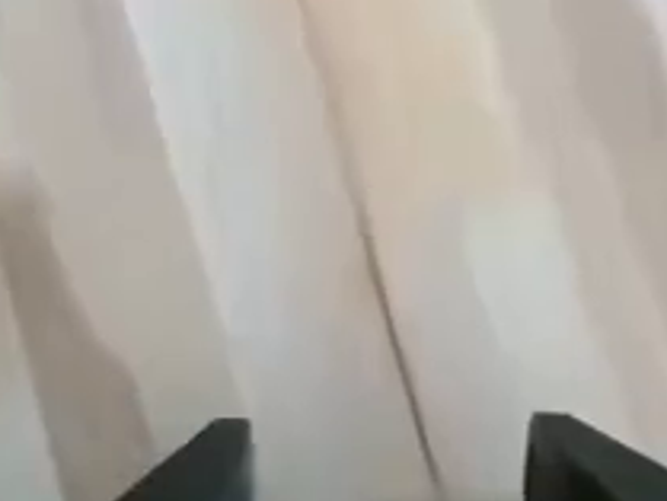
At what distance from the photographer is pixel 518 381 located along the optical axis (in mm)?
255

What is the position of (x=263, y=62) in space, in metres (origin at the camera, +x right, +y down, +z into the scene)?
(-0.018, -0.047, 0.262)

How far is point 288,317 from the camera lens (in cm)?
24.9

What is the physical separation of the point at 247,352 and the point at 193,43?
78 millimetres

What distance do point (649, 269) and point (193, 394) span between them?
0.393 feet

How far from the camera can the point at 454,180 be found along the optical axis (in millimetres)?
264

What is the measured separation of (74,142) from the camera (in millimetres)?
249

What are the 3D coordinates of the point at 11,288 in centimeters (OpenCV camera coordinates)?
(-7.4, 0.9, 23.9)

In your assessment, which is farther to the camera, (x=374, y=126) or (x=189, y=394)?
(x=374, y=126)

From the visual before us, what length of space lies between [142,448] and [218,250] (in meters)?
0.050

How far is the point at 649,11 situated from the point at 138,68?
0.450ft

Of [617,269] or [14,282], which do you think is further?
[617,269]

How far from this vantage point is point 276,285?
0.820ft

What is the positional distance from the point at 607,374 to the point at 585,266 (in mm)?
28

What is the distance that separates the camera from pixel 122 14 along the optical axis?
259 millimetres

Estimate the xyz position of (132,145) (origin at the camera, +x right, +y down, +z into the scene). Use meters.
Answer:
(-0.049, -0.025, 0.251)

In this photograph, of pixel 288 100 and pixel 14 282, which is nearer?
pixel 14 282

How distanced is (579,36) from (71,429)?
0.164m

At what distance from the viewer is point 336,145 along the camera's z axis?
0.261 metres

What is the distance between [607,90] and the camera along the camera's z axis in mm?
277

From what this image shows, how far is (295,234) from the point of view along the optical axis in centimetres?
25.3
